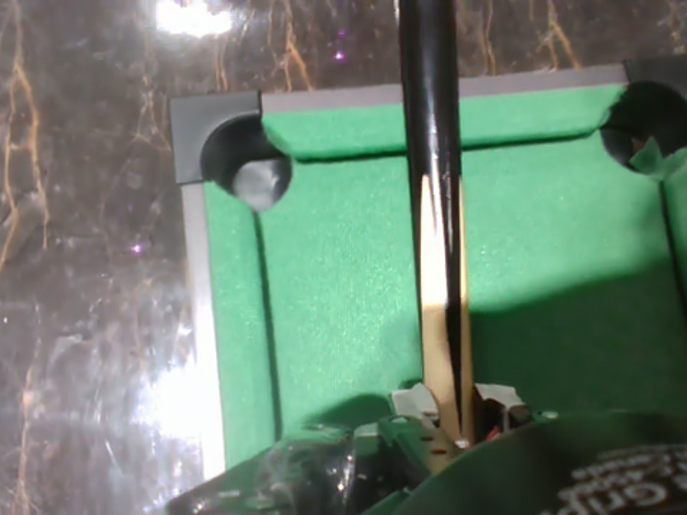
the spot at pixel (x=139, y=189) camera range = 33.9 centimeters
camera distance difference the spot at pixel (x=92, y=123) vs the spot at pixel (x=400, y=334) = 7.2 centimeters
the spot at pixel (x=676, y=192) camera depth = 27.8 centimeters
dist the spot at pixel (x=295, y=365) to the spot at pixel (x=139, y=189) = 13.8 centimeters
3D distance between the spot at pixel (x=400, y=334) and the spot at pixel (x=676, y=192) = 13.2 centimeters
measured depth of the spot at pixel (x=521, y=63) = 36.0 centimeters
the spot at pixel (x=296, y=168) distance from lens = 28.5 centimeters
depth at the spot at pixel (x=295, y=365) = 26.8 centimeters
